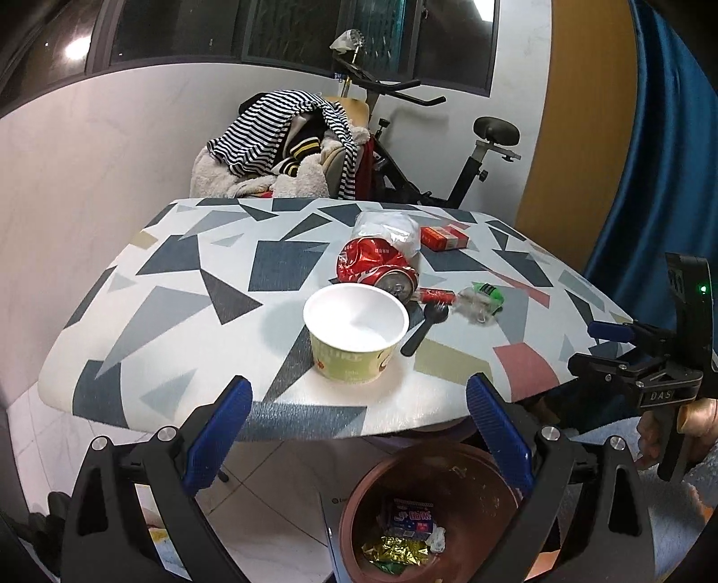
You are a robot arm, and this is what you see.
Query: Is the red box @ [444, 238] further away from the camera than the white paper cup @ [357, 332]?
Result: yep
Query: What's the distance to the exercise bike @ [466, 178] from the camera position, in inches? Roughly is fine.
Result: 40 inches
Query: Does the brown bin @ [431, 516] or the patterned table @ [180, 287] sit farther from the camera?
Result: the brown bin
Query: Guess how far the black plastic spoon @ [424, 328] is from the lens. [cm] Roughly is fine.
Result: 30 centimetres
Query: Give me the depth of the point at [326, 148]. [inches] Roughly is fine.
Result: 29 inches
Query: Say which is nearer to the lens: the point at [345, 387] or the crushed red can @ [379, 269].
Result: the point at [345, 387]
